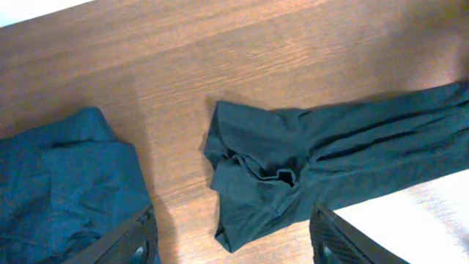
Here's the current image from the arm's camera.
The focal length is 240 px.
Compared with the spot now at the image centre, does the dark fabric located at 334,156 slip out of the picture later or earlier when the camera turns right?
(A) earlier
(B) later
(B) later
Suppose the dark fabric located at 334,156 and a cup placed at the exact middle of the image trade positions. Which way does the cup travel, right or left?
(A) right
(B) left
(A) right
